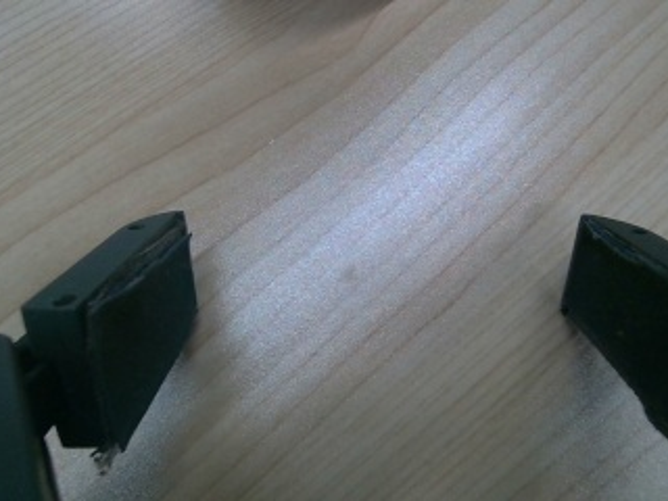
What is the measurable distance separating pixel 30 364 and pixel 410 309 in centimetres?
7.0

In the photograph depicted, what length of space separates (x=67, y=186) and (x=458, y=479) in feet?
0.36

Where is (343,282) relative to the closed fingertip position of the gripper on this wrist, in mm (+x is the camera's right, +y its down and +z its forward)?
(-12, 5, -8)

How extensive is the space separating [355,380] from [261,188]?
50 mm

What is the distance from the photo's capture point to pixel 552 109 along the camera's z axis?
11.6 centimetres

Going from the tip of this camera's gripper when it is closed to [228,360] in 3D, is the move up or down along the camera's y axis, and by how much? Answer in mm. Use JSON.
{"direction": "down", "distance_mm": 21}

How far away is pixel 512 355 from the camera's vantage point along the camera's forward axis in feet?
0.32

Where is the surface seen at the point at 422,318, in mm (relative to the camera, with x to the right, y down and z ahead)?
(20, 15, 100)

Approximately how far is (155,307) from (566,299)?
83 millimetres

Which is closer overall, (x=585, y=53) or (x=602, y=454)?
(x=602, y=454)

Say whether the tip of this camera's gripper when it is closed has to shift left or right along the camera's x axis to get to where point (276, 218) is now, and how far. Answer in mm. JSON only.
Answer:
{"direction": "left", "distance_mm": 28}

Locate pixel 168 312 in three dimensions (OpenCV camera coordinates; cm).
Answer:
(-2.9, 1.1, 8.0)

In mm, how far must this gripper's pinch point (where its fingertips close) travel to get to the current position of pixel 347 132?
34

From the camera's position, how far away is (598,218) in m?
0.09

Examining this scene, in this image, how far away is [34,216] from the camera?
109 mm

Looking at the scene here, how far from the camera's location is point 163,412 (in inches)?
3.74

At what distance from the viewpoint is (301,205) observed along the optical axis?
0.357ft

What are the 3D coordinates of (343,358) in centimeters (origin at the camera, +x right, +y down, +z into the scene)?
(0.2, 2.3, 9.8)

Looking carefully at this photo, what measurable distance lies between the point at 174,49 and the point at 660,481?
153mm

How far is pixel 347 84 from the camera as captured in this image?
0.391 feet

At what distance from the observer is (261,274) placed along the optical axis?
10.4 cm

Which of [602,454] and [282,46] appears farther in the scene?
[282,46]

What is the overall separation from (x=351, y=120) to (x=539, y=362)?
7.3 centimetres

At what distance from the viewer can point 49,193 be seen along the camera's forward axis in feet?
0.36
